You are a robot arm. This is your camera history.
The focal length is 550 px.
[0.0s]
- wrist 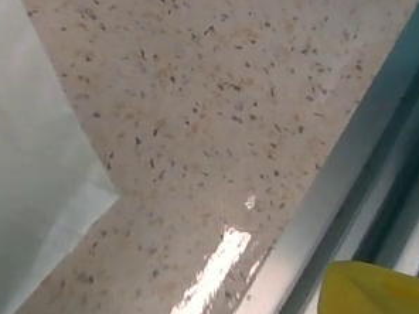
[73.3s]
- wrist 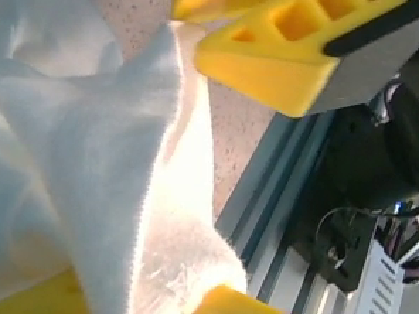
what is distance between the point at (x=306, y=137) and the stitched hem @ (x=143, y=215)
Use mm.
439
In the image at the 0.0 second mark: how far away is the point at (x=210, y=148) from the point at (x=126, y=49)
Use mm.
46
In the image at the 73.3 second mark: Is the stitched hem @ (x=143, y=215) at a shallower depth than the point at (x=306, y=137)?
yes
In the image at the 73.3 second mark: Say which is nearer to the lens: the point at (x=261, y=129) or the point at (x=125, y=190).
point at (x=125, y=190)
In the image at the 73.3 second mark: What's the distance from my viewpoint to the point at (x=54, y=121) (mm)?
97
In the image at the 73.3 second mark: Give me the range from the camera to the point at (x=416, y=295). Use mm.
512
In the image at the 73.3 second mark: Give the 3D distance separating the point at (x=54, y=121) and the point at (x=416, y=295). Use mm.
475
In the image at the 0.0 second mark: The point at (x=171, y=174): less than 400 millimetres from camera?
yes
